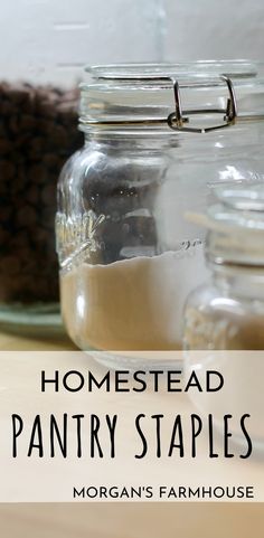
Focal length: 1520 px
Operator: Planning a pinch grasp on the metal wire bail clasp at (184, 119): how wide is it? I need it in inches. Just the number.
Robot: 1.4
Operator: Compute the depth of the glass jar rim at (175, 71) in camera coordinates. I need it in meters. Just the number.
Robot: 0.852
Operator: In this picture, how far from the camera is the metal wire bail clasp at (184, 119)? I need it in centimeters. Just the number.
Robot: 79.5
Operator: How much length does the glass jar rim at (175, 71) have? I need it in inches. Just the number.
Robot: 3.9
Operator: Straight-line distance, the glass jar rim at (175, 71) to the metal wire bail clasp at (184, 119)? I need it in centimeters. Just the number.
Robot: 6.5
